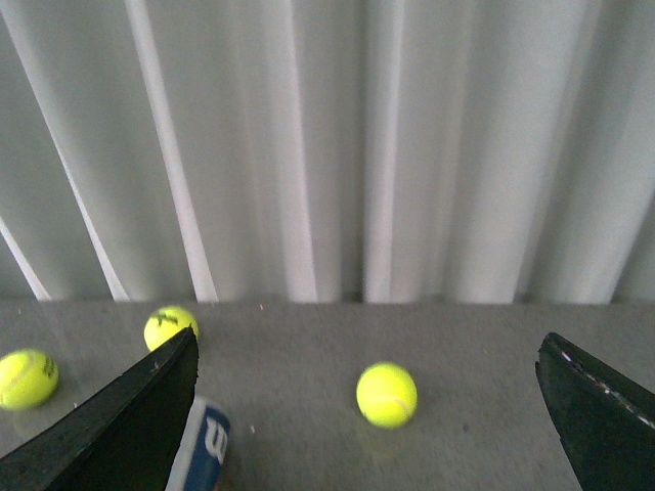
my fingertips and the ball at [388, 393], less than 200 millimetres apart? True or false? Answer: false
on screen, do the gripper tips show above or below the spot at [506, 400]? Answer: above
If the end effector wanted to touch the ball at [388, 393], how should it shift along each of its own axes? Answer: 57 millimetres to the right, then 285 millimetres down, then 228 millimetres forward
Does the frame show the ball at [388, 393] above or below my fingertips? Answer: below
